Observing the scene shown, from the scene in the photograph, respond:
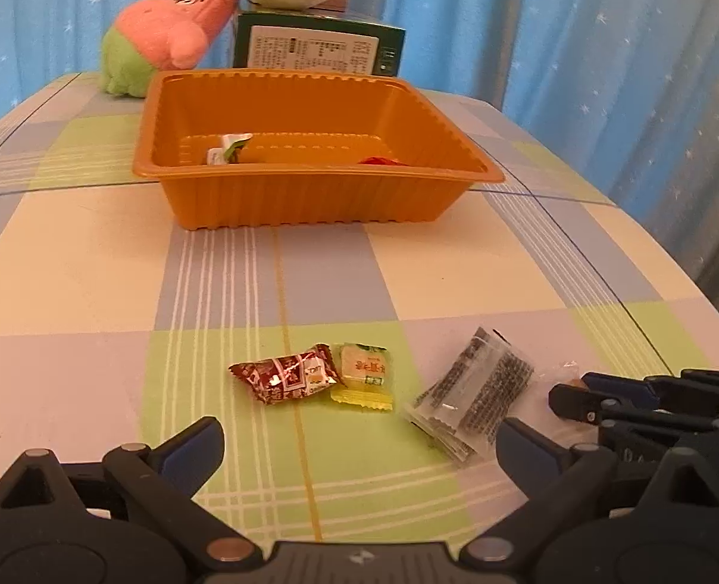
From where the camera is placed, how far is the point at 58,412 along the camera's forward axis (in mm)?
176

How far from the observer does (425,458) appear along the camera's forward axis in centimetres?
20.3

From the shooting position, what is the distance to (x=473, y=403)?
8.23 inches

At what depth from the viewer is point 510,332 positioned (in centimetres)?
28.8

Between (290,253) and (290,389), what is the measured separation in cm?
12.3

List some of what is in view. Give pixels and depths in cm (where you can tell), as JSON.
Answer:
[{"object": "orange tray", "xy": [312, 200], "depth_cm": 31.0}, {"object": "yellow candy", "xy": [364, 375], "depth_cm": 22.1}, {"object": "red candy", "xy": [285, 374], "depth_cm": 20.6}, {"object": "clear printed packet", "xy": [471, 393]}]

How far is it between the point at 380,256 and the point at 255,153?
173 millimetres

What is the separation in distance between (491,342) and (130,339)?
20.2 cm

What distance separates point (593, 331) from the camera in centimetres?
30.6

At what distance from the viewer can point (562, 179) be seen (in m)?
0.535

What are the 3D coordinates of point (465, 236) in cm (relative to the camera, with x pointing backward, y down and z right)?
(-37.0, -4.8, 9.0)

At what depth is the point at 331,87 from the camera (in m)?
0.428

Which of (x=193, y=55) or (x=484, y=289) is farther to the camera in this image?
(x=193, y=55)

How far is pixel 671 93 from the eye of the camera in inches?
30.24

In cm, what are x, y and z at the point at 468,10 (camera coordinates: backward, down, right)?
(-72.1, -54.9, 21.0)

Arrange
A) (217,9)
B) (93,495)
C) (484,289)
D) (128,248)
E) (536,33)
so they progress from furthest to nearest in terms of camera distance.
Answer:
(536,33) > (217,9) > (484,289) > (128,248) > (93,495)

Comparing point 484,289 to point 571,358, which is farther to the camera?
point 484,289

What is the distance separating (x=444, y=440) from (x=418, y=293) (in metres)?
0.123
